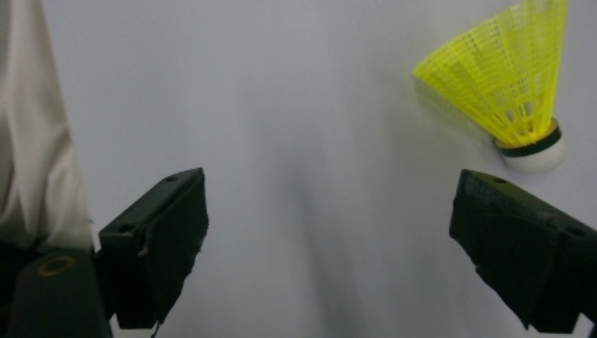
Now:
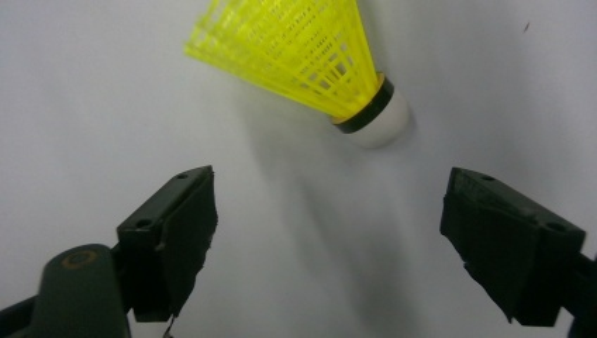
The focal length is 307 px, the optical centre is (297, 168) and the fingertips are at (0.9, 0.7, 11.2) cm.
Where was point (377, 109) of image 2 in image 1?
[542, 146]
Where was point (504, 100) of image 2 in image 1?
out of view
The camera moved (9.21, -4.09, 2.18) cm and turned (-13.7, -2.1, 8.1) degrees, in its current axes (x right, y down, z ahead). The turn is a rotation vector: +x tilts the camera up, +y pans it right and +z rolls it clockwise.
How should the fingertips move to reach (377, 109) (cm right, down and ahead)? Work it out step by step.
Match in image 1: (542, 146)
Lens distortion: small
Corrected for the turn = (542, 146) rotated by (13.7, 2.1, -8.1) degrees = (566, 28)
Disparity in x = 566 - 377 = 189 px
Pixels from centre = 566 - 297 = 269 px
Depth = (focal length × move right - pixels from centre × move ahead) / disparity = (307 × 9.21 - 269 × 2.18) / 189 = (2827.47 - 586.42) / 189 = 2241.05 / 189 = 11.9 cm
Right of the camera = (x - centre x) × depth / focal length = (377 - 297) × 11.9 / 307 = 3.1 cm
Down from the camera = (y - centre y) × depth / focal length = (109 - 168) × 11.9 / 307 = -2.3 cm
Offset = (right, down, depth) - fingertips = (3.1, -2.3, 11.9) - (0.9, 0.7, 11.2) = (2.2, -3.0, 0.7) cm
Is that point where the fingertips would close? no
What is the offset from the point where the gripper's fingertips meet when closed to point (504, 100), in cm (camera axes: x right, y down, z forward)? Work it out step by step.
Match in image 1: out of view, so can't triangulate
Depth by eye ≈ 13.1 cm
Right of the camera = (x - centre x) × depth / focal length = (504 - 297) × 13.1 / 307 = 8.8 cm
Down from the camera = (y - centre y) × depth / focal length = (100 - 168) × 13.1 / 307 = -2.9 cm
Offset = (right, down, depth) - fingertips = (8.8, -2.9, 13.1) - (0.9, 0.7, 11.2) = (7.9, -3.6, 1.9) cm
Is that point where the fingertips would close? no
